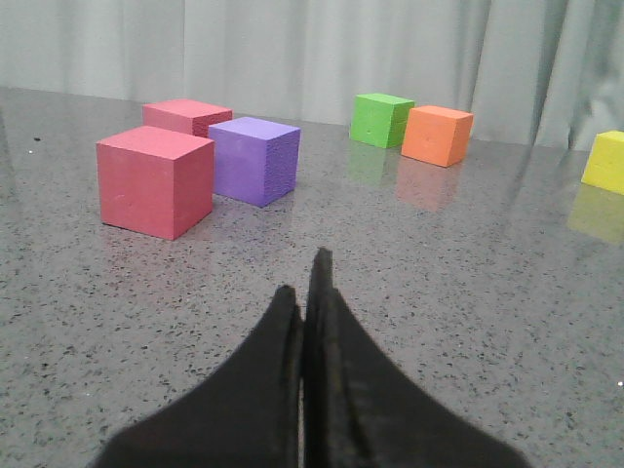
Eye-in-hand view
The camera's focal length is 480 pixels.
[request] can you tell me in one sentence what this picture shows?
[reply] several colorful cubes sit spread out on a shiny speckled gray surface, with a dark pointed gripper in front and a pale ridged backdrop behind.
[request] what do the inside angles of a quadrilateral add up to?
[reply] 360 degrees
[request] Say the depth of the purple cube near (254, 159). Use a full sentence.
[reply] In camera coordinates, the purple cube near (254, 159) has a depth of 40.0 cm.
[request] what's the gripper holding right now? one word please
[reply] nothing
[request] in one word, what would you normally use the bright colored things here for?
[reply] stacking
